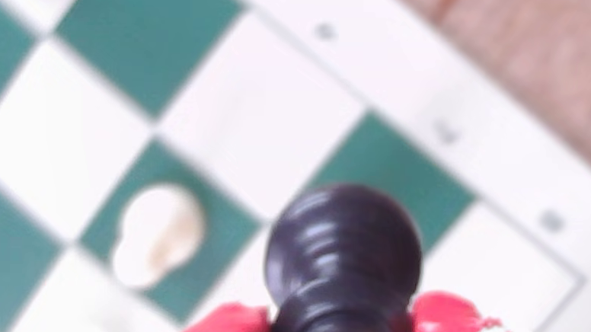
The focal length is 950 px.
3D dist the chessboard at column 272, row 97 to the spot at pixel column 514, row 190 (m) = 0.063
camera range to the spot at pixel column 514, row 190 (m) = 0.227
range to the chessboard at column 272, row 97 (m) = 0.227
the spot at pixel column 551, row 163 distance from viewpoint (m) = 0.225
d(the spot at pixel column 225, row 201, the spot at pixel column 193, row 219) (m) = 0.009
